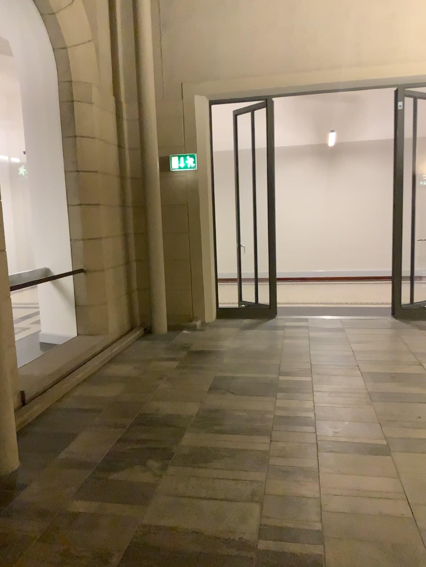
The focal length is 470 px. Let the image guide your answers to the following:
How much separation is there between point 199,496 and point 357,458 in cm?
101

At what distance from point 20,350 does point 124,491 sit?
1970 mm

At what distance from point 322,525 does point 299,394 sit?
5.42 ft

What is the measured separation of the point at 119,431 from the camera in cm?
336

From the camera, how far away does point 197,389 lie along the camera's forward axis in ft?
13.6

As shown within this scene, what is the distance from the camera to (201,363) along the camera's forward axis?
4895 mm

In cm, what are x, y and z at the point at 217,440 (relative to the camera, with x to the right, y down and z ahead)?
(4, 110, 319)

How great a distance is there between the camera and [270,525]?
91.4 inches

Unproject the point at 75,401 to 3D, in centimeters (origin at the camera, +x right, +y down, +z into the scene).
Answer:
(-114, 104, 395)

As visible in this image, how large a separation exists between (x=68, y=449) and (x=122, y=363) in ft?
6.20

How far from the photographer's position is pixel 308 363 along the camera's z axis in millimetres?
4699

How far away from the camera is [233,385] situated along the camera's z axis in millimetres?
4211

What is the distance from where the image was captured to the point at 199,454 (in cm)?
302

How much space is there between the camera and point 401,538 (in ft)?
7.21

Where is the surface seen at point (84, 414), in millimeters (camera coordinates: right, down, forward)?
(-994, 1067, 3680)

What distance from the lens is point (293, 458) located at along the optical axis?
293 centimetres

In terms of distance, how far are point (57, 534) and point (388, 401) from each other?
2.59 m
